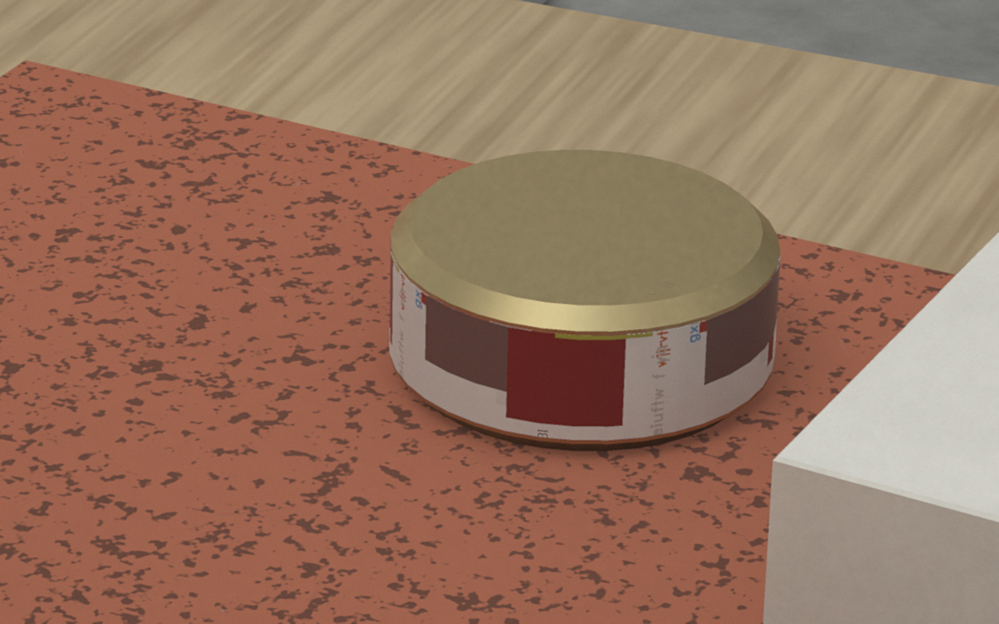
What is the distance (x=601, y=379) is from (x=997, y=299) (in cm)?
8.6

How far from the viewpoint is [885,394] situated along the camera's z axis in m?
0.822

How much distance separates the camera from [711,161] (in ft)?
3.381

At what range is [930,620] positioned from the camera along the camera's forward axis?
0.797 metres

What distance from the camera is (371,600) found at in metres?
0.840

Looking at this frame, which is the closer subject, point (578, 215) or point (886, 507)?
point (886, 507)

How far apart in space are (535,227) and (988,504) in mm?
162

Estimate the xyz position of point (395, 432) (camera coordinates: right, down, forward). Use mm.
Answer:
(-22, 26, 902)

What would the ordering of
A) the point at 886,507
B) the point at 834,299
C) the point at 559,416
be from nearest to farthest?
the point at 886,507
the point at 559,416
the point at 834,299

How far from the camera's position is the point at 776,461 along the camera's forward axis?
2.622 feet

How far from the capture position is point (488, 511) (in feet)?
2.863

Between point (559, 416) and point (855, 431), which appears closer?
point (855, 431)

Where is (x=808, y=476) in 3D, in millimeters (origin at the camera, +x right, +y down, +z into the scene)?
(59, 31, 797)

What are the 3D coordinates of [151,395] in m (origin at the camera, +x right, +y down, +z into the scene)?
(-0.076, 0.018, 0.914)

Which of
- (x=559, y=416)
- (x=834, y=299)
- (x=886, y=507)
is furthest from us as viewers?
(x=834, y=299)

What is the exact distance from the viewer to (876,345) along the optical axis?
942 mm

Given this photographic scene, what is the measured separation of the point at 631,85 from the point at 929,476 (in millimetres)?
294

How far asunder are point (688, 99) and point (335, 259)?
13.0cm

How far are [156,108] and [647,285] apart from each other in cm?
20.1

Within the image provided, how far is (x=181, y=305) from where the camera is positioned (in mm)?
952

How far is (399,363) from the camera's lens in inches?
35.98

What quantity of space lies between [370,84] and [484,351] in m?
0.193
